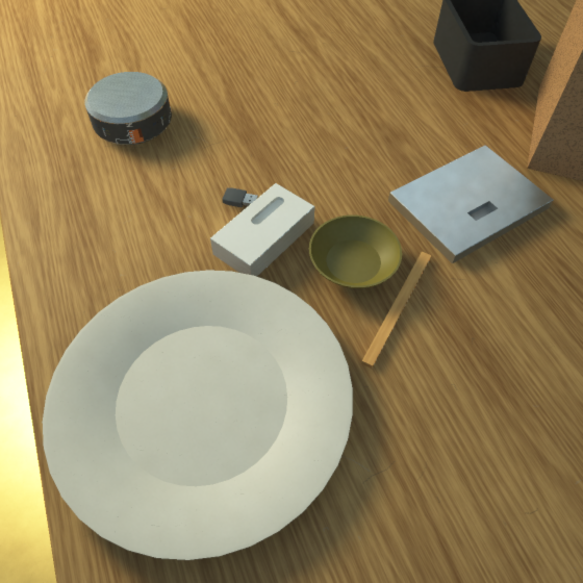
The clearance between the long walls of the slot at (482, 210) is 0.5 inches.
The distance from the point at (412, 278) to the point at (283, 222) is 4.9 inches.
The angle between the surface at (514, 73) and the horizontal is 90°.
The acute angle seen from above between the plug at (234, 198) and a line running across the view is 14°.
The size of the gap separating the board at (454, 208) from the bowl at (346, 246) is 1.4 inches.
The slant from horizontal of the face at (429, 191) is 0°.
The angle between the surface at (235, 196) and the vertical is 88°.
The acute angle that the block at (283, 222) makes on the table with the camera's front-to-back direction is 39°.
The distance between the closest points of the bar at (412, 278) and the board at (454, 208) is 0.5 inches.
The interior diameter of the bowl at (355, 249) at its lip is 3.0 inches.
